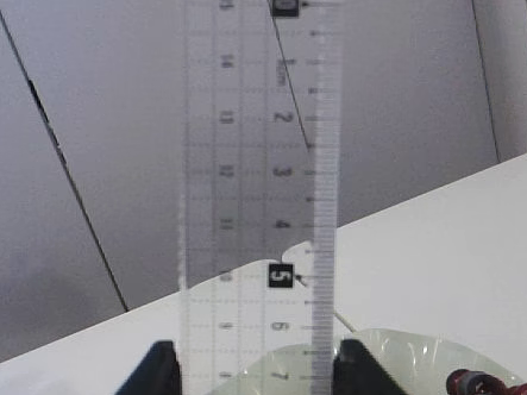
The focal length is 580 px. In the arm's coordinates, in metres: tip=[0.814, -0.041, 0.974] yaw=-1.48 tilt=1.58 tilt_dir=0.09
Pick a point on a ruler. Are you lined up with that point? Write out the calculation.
Ruler: at (258, 187)
Going straight down, the gripper lands at: (253, 356)
Gap right in the image ≈ 0.008 m
Gap up in the image ≈ 0.010 m
Image right, in the arm's axes = (cos(yaw), sin(yaw)) = (cos(-1.48), sin(-1.48)) = (0.091, -0.996)
Image up, in the arm's axes = (-sin(yaw), cos(yaw)) = (0.996, 0.091)
Move = gap right * image right + gap up * image up = 0.008 * (0.091, -0.996) + 0.010 * (0.996, 0.091) = (0.011, -0.007) m
Target = tip + move = (0.814, -0.041) + (0.011, -0.007) = (0.825, -0.048) m
Distance to move = sqrt(0.011^2 + (-0.007)^2) = 0.013 m
Lined up (within 0.02 m)? 0.013 < 0.02, so yes
